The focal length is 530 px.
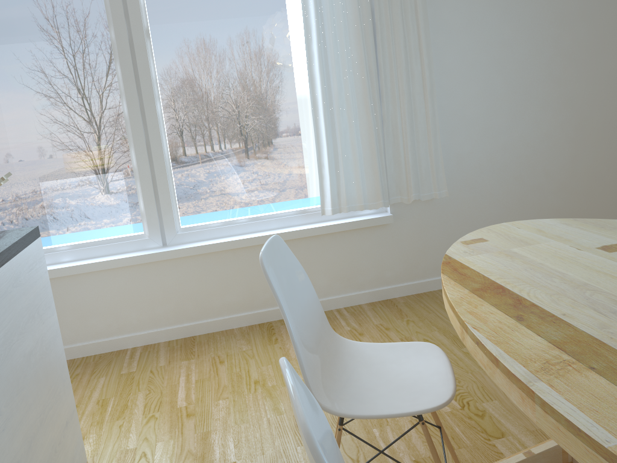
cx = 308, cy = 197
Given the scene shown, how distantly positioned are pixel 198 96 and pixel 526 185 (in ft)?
7.02

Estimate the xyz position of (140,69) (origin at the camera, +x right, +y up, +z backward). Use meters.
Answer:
(-0.92, 0.71, -2.93)

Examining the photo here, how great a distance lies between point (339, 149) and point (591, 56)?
178cm

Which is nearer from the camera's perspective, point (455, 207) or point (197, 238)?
point (197, 238)

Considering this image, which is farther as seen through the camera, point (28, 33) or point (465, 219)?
point (465, 219)

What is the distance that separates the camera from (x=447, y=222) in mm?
3381

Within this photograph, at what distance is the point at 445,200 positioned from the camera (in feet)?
11.0

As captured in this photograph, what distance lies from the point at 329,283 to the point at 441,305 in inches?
27.0

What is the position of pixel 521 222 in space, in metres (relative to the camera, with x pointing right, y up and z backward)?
(0.82, -0.10, -2.06)

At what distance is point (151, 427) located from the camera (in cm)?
227

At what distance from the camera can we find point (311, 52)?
3.01 meters

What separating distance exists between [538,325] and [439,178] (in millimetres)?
2087

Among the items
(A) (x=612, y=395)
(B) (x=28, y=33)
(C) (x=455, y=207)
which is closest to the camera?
(A) (x=612, y=395)

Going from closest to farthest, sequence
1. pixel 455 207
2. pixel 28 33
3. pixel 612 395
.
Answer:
pixel 612 395 → pixel 28 33 → pixel 455 207

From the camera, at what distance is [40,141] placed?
9.54 feet

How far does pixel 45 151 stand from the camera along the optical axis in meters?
2.92

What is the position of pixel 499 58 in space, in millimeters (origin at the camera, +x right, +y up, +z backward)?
(1178, 856, -3284)

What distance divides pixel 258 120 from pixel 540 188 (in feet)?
6.17

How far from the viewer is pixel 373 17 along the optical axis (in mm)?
3033

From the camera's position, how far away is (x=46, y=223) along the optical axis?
2.98m

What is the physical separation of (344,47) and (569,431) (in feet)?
8.03

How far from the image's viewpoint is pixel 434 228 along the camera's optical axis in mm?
3366

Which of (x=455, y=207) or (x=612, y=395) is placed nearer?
(x=612, y=395)
